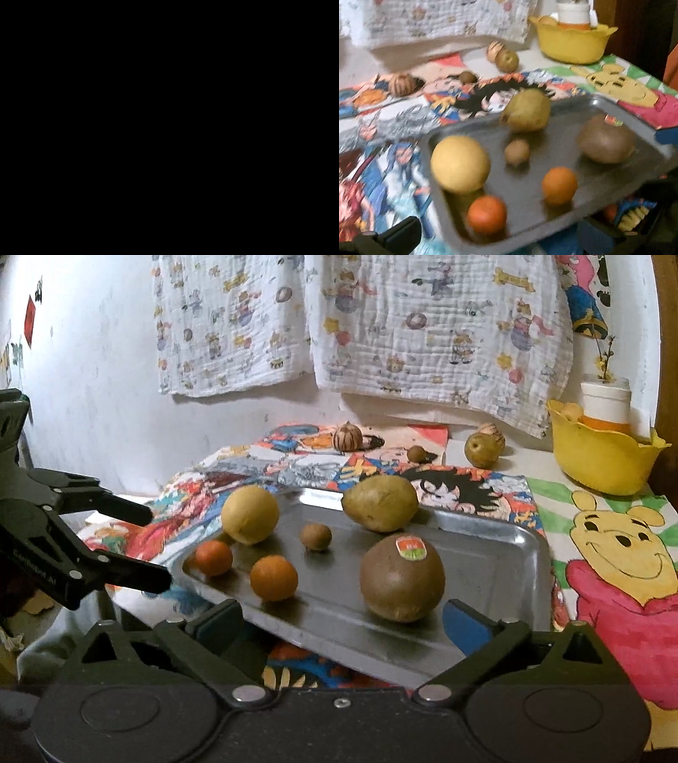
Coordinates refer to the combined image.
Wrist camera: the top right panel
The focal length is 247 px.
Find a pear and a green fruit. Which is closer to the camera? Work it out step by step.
Pear: at (527, 110), depth ≈ 29.7 cm
Green fruit: at (506, 60), depth ≈ 47.6 cm
Depths: 29.7 < 47.6
Closer: pear
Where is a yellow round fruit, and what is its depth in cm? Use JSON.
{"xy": [459, 164], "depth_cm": 22.0}
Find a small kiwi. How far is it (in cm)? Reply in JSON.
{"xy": [467, 77], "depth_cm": 45.9}
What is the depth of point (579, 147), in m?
0.276
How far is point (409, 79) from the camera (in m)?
0.421
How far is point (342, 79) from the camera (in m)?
0.447
